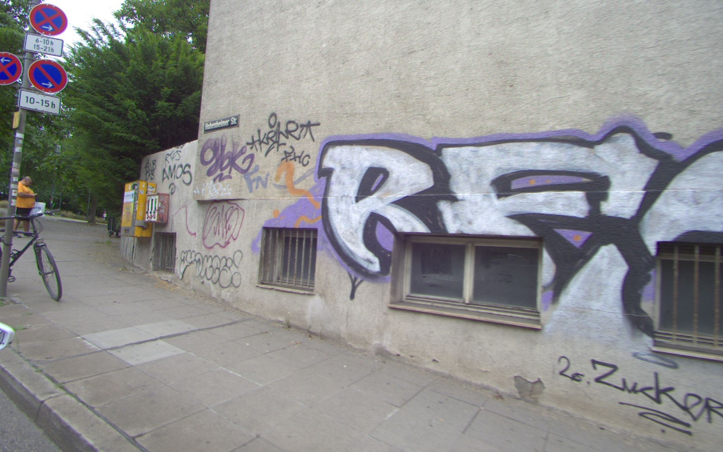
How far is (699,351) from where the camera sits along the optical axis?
2.84 m

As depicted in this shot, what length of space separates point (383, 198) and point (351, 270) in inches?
34.1

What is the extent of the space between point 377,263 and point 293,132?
2.12 m

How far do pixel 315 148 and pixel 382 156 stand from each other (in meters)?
0.98

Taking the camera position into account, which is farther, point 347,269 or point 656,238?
point 347,269

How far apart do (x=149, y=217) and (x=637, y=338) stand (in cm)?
728

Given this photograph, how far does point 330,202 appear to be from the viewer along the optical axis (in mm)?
4499

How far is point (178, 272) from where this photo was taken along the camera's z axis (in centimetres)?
625

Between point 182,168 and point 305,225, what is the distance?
10.0 feet

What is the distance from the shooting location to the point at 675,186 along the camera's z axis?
2.89m

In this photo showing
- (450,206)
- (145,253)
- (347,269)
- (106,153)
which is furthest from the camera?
(106,153)

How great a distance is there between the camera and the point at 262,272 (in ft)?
16.7

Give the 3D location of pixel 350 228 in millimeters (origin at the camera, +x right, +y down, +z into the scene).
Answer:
(-156, -86, 4359)

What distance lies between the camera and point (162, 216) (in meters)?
6.61

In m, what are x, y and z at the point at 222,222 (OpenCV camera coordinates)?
(-2.12, -0.20, 5.59)

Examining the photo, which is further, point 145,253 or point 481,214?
point 145,253

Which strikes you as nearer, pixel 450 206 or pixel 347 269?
pixel 450 206

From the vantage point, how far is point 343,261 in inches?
171

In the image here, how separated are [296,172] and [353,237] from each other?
125 centimetres

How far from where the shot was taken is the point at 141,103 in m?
7.21

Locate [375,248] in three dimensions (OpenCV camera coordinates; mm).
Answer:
(134, 127, 4111)

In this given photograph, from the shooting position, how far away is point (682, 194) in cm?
283

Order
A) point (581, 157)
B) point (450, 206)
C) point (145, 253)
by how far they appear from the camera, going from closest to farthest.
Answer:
point (581, 157), point (450, 206), point (145, 253)
